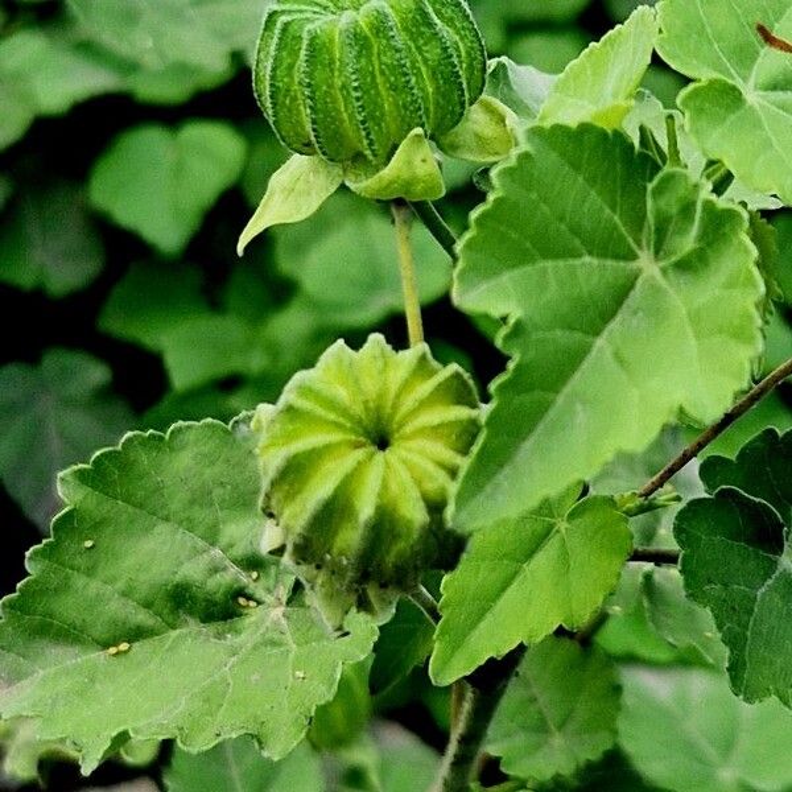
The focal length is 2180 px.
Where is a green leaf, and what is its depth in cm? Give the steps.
Position in the image: (601, 312)
Edge pixels: (518, 514), (648, 157)
Apparent span = sqrt((648 - 518)^2 + (514 - 157)^2) = 380 px
True span ≈ 3.0 cm
Depth = focal length * true span / apparent span = 2180 * 3.0 / 380 = 17.2 cm
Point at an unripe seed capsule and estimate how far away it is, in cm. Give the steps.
Position in the image: (366, 467)
Edge pixels: (337, 615), (392, 351)
Apparent span = sqrt((392 - 337)^2 + (615 - 351)^2) = 270 px
True span ≈ 2.4 cm
Depth = focal length * true span / apparent span = 2180 * 2.4 / 270 = 19.4 cm
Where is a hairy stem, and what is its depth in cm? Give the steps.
Position in the image: (408, 272)
Edge pixels: (399, 201), (416, 345)
Apparent span = sqrt((416 - 399)^2 + (345 - 201)^2) = 145 px
True span ≈ 1.4 cm
Depth = focal length * true span / apparent span = 2180 * 1.4 / 145 = 21.0 cm
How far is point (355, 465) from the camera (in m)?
0.191
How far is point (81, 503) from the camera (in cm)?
22.3
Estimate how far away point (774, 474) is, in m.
0.216
